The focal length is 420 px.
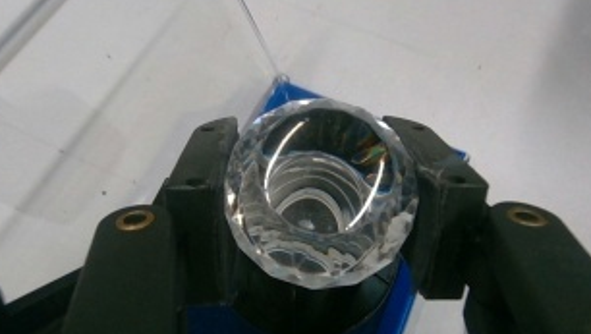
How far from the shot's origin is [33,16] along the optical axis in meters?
0.217

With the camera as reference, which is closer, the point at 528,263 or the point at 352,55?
the point at 528,263

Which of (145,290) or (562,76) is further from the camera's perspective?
(562,76)

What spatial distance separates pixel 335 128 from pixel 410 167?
1.6 cm

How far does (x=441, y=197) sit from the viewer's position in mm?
73

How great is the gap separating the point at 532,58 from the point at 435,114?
6.1 cm

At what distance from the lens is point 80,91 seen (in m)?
0.198

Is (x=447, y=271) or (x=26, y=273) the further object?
(x=26, y=273)

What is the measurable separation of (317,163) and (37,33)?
7.93 inches

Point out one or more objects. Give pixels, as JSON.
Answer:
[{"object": "faceted clear knob", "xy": [317, 195]}]

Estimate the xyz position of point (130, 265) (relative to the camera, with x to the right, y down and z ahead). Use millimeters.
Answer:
(-25, 15, 63)

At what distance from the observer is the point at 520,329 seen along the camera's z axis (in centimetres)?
6.0

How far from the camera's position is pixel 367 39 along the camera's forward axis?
0.696 feet

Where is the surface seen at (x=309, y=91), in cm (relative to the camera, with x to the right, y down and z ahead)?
(0.6, -3.2, 18.0)

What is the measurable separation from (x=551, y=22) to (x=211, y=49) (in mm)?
173

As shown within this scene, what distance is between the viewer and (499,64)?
0.206 metres

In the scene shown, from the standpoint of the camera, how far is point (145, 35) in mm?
212

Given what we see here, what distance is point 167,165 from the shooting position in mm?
182
